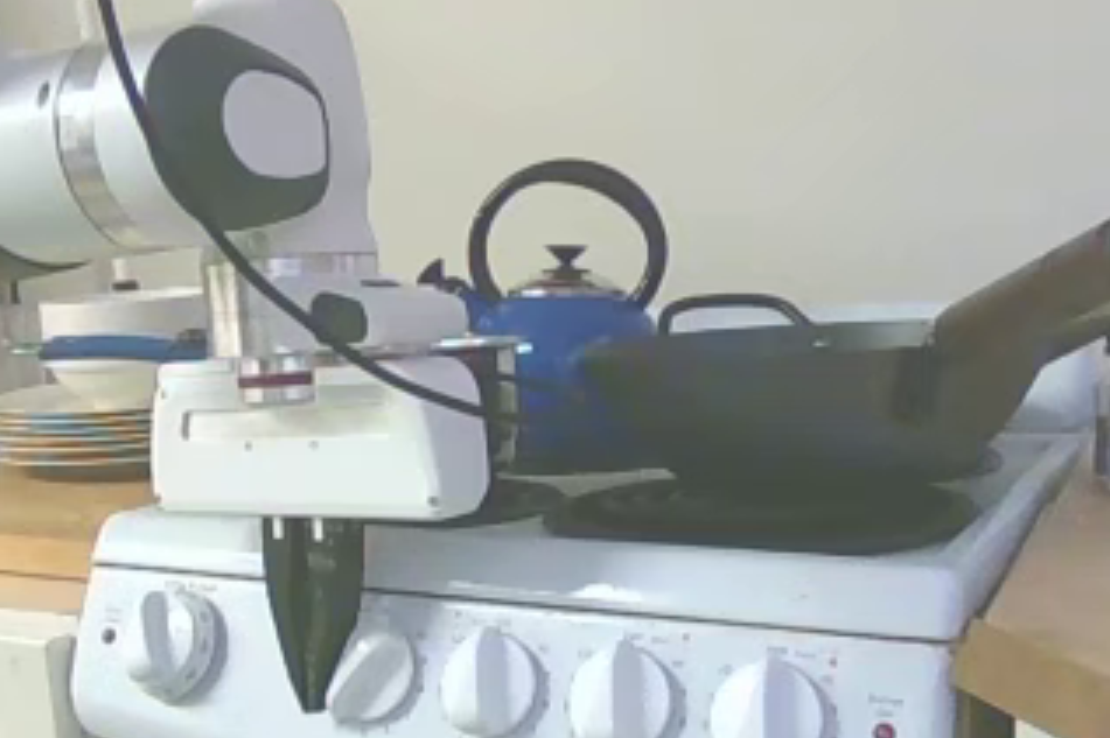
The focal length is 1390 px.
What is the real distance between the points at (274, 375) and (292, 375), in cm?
1.0
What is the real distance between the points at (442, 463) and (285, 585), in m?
0.126
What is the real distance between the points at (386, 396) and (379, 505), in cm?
5.1
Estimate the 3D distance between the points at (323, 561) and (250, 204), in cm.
18.6
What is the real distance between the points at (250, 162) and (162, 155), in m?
0.037
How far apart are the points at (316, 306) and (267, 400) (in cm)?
7.0
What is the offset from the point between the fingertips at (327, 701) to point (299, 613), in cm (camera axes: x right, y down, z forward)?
-1.2, -4.5, -1.0
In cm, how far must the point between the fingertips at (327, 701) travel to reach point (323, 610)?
5.2
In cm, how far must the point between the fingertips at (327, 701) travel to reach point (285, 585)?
6.2
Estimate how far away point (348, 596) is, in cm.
68.3
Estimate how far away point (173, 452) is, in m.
0.718
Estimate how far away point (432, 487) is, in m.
0.617
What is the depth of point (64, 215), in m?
0.580
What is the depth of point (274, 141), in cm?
58.2
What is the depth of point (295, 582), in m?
0.684
